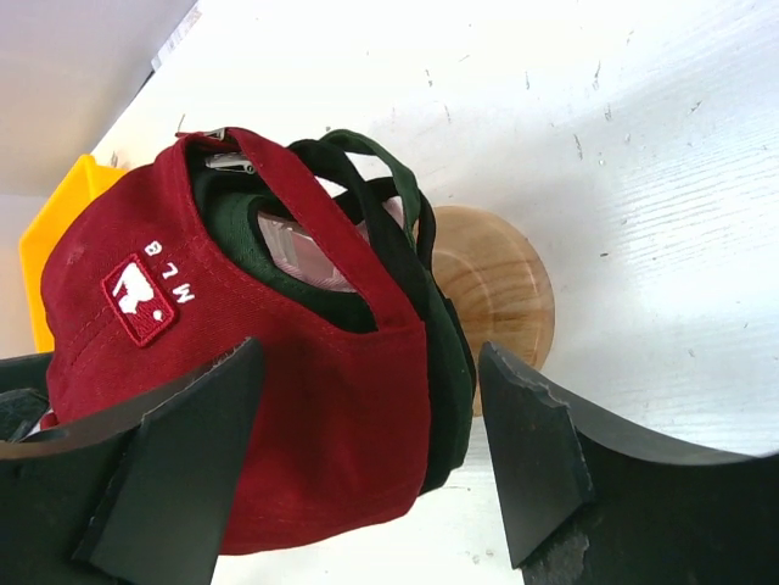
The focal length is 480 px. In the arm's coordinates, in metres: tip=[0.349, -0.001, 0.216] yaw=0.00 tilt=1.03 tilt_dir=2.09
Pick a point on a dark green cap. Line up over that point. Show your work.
Dark green cap: at (437, 354)
Where the gripper would land: (401, 347)
Gap right in the image ≈ -0.001 m
Gap up in the image ≈ -0.005 m
Image right, in the arm's axes = (cos(yaw), sin(yaw)) = (cos(0.00), sin(0.00)) = (1.000, 0.000)
Image up, in the arm's axes = (-sin(yaw), cos(yaw)) = (0.000, 1.000)
Move = gap right × image right + gap up × image up = -0.001 × (1.000, 0.000) + (-0.005) × (0.000, 1.000) = (-0.001, -0.005) m
New position = tip + move = (0.349, -0.001) + (-0.001, -0.005) = (0.348, -0.006) m
Length of the move = √((-0.001)² + (-0.005)²) = 0.005 m
Lined up before moving (within 0.02 m)? 0.005 < 0.02, so yes
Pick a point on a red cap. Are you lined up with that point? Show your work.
Red cap: at (319, 414)
Where the gripper would land: (401, 347)
Gap right in the image ≈ -0.020 m
Gap up in the image ≈ -0.023 m
Image right, in the arm's axes = (cos(yaw), sin(yaw)) = (cos(0.00), sin(0.00)) = (1.000, 0.000)
Image up, in the arm's axes = (-sin(yaw), cos(yaw)) = (0.000, 1.000)
Move = gap right × image right + gap up × image up = -0.020 × (1.000, 0.000) + (-0.023) × (0.000, 1.000) = (-0.020, -0.023) m
New position = tip + move = (0.349, -0.001) + (-0.020, -0.023) = (0.329, -0.024) m
Length of the move = √((-0.020)² + (-0.023)²) = 0.030 m
Lined up (within 0.02 m)? 0.030 ≥ 0.02, so no
